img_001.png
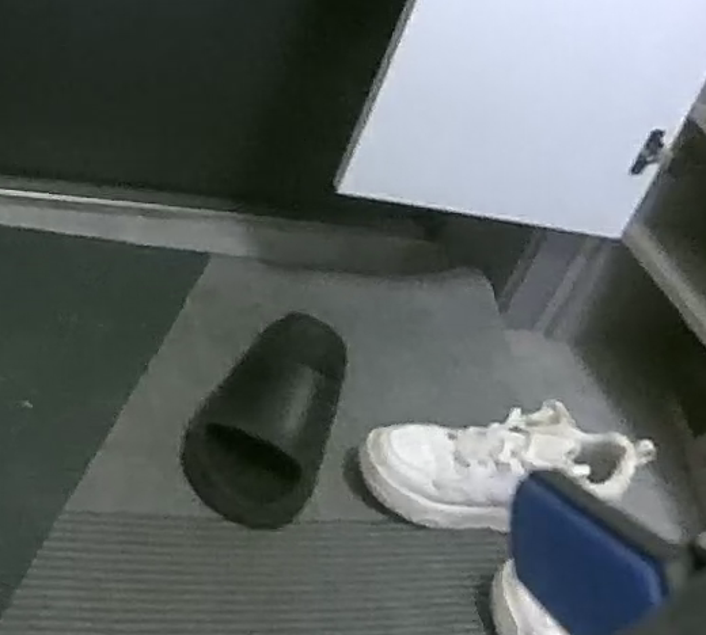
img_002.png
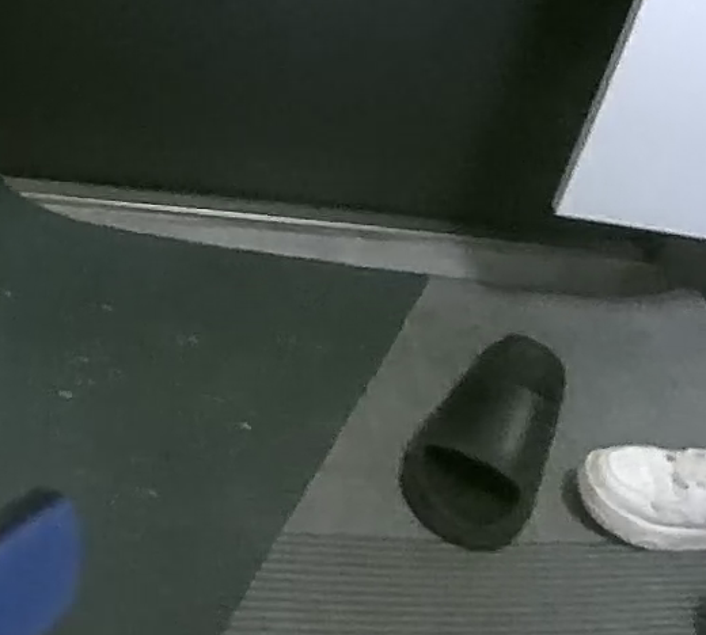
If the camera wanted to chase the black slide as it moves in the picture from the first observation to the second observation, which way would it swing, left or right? right
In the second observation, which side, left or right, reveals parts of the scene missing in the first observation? left
